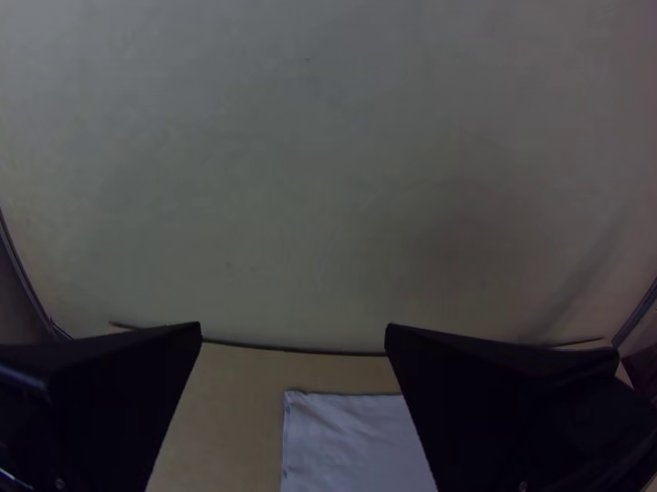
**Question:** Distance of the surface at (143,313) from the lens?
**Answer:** roughly 422 mm

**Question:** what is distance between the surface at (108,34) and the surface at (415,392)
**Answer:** roughly 373 mm

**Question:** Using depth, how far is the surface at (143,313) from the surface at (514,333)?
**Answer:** roughly 659 mm

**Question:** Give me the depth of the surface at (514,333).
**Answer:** roughly 519 mm

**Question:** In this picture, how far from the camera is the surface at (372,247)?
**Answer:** roughly 386 mm

